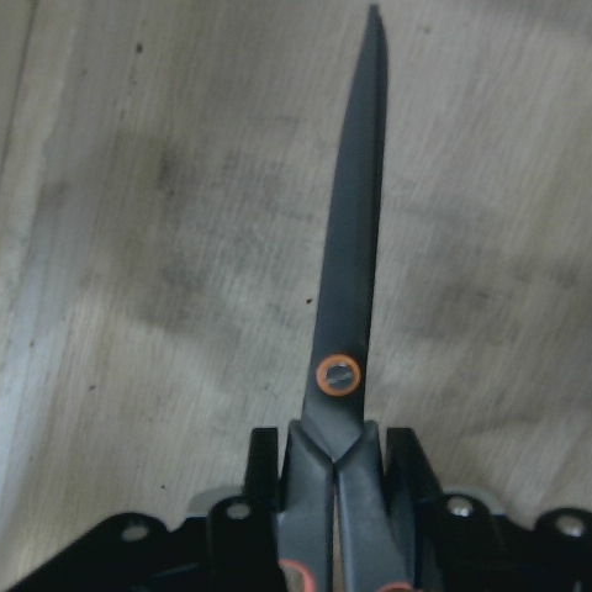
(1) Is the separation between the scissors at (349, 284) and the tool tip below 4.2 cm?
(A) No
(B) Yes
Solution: A
